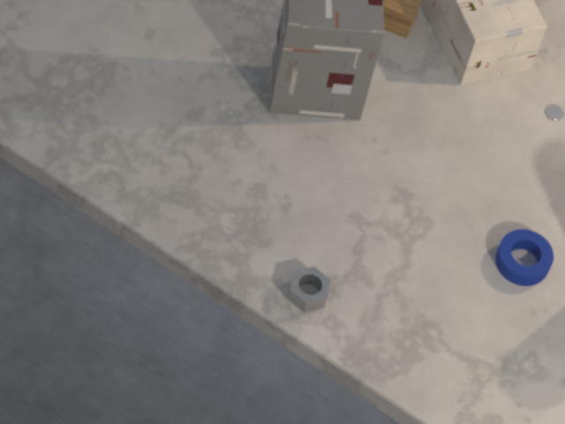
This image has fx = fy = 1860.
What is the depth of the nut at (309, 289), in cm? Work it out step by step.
Real size ≈ 4.8 cm
Edges: (304, 312), (314, 267)
Apparent size = sqrt((314 - 304)^2 + (312 - 267)^2) = 46 px
Depth = focal length * real size / apparent size = 1860 * 4.8 / 46 = 194.1 cm
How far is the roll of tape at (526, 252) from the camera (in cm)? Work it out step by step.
Real size ≈ 6.2 cm
Edges: (513, 283), (535, 232)
Apparent size = sqrt((535 - 513)^2 + (283 - 232)^2) = 56 px
Depth = focal length * real size / apparent size = 1860 * 6.2 / 56 = 205.9 cm
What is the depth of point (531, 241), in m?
1.947
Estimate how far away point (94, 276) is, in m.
2.728
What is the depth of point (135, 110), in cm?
199.8
